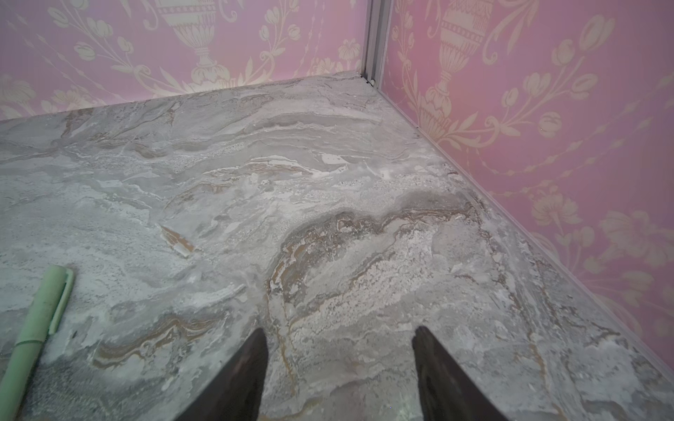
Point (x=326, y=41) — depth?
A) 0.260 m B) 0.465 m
B)
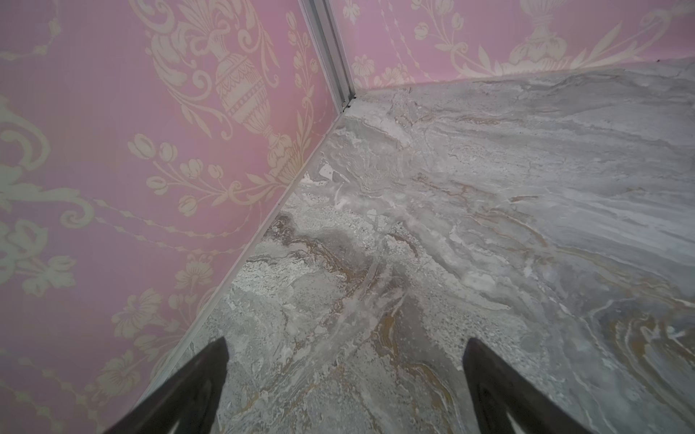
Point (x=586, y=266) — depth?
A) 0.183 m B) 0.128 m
A)
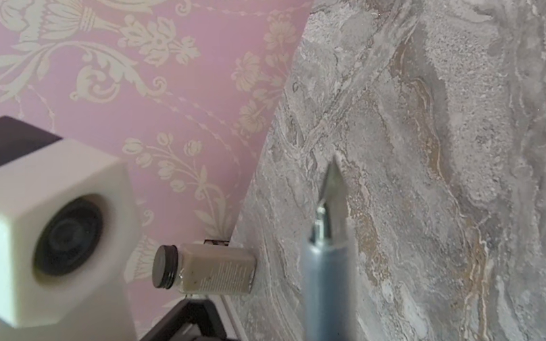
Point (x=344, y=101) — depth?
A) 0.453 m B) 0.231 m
A)
